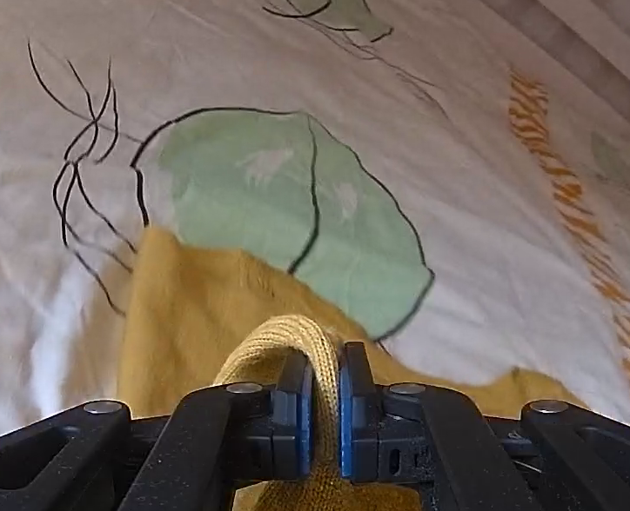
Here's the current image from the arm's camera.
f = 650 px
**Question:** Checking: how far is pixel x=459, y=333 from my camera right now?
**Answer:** It's 475 mm away.

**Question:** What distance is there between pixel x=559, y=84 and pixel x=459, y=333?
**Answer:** The distance is about 899 mm.

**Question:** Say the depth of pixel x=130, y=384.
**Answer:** 279 mm, roughly.

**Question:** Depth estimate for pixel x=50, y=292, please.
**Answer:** Around 294 mm.

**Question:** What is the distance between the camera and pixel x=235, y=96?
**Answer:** That's 538 mm.

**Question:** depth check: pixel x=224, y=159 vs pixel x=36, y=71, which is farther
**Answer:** That's pixel x=224, y=159.

